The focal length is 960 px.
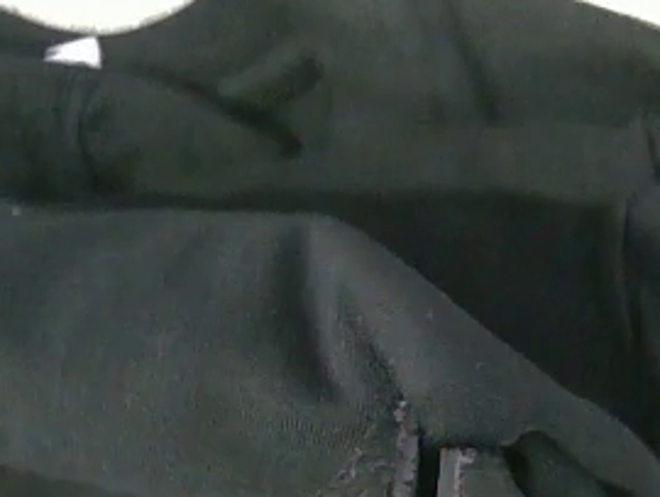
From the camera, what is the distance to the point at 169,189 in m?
0.247

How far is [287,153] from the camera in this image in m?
0.232

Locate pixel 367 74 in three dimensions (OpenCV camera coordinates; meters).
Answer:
(0.009, -0.038, 0.218)

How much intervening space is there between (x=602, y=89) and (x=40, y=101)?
0.144 metres

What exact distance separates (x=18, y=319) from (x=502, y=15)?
0.114 m

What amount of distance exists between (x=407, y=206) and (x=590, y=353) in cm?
5.1

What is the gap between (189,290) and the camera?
7.22 inches

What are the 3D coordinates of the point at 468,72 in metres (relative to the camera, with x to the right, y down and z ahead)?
(0.030, -0.037, 0.205)

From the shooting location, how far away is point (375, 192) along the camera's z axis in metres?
0.216

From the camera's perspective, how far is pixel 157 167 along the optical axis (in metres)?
0.248

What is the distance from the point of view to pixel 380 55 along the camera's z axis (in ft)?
0.703

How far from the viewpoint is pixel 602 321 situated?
0.636 ft

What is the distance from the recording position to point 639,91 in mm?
188

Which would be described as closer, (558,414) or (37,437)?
(558,414)

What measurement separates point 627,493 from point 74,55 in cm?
18.1

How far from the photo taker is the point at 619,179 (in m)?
0.190

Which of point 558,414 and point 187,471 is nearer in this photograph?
point 558,414

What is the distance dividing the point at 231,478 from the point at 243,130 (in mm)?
93

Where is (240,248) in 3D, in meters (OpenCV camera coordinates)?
(-0.016, 0.000, 0.185)

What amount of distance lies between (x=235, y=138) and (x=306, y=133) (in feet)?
0.058
